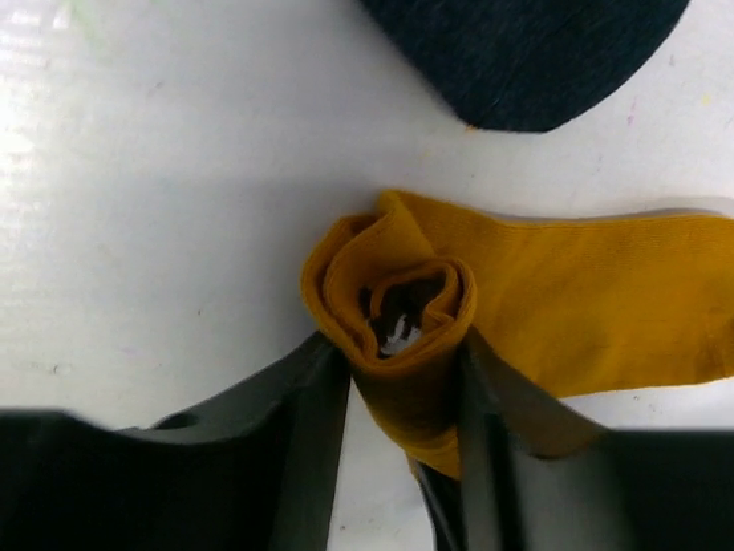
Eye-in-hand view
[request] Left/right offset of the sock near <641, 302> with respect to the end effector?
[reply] 0.085 m right.
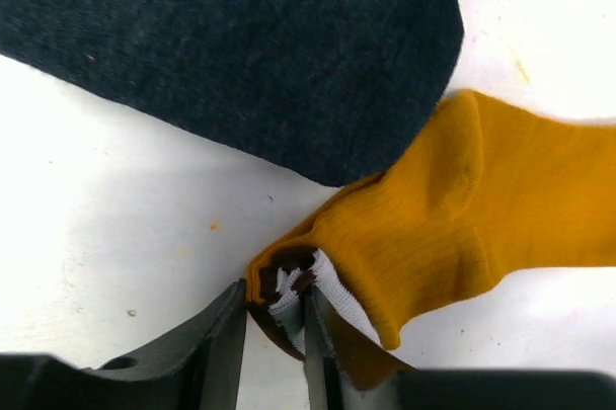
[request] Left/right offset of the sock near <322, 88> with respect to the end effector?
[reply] 0.016 m right.
